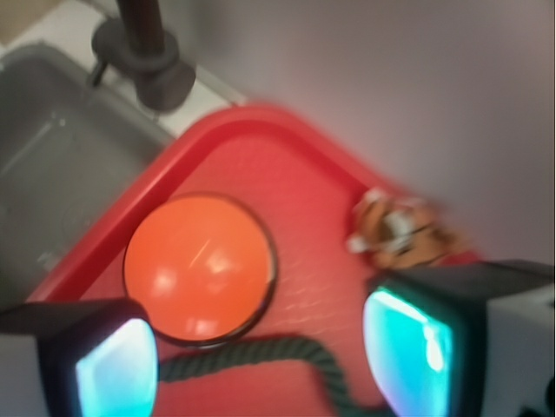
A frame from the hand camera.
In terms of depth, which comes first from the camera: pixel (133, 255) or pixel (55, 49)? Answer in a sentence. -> Comparing pixel (133, 255) with pixel (55, 49), the nearer to the camera is pixel (133, 255).
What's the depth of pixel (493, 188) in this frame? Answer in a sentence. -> In camera coordinates, pixel (493, 188) has a depth of 137 mm.
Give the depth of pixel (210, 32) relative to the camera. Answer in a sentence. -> In this image, the depth of pixel (210, 32) is roughly 168 mm.
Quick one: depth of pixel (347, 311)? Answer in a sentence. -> Pixel (347, 311) has a depth from the camera of 159 mm.
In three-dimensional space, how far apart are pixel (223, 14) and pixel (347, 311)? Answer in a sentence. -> A string stretched from pixel (223, 14) to pixel (347, 311) would measure 180 mm.
